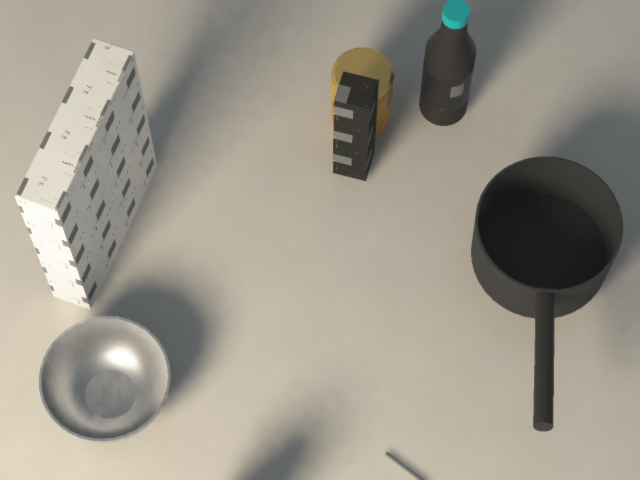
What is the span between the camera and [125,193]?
6.723ft

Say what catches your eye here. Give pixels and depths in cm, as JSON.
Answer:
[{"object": "bottle", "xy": [448, 67], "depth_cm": 203.8}, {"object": "box", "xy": [354, 125], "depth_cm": 201.1}]

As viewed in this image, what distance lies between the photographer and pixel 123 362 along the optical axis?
80.52 inches

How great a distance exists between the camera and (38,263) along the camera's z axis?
2.101 m

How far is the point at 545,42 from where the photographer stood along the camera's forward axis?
2.217 meters

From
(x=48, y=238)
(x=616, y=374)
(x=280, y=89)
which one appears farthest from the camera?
(x=280, y=89)

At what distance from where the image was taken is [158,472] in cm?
200.1

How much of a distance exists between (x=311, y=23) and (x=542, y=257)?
425 millimetres

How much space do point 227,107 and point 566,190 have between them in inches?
16.93

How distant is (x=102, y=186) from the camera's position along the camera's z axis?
6.379ft

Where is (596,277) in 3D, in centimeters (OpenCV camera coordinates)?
(31.3, 4.3, 199.1)

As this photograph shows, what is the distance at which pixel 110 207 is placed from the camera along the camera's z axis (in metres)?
2.007

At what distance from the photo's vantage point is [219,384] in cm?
204.2

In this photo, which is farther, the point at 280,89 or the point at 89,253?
the point at 280,89

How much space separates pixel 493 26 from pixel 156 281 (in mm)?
541

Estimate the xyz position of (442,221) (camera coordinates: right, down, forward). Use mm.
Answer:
(148, -22, 2122)

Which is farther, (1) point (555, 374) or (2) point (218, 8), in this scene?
(2) point (218, 8)

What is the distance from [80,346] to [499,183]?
20.65 inches
